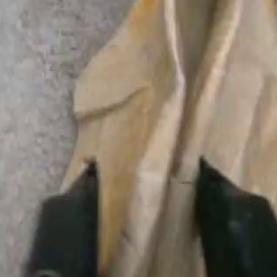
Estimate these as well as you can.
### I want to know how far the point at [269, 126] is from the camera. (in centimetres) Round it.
15 cm

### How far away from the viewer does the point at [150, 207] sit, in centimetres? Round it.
12 cm

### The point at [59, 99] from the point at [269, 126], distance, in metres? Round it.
0.08 m

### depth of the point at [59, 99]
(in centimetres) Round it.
17 cm

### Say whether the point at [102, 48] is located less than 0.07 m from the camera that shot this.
No

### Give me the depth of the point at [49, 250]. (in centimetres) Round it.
9 cm

